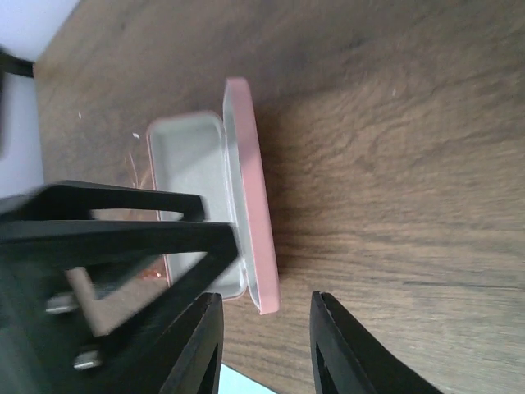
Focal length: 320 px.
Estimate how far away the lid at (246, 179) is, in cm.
21.7
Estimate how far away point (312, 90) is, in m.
0.233
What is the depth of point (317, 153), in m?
0.234
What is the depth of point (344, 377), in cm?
6.6
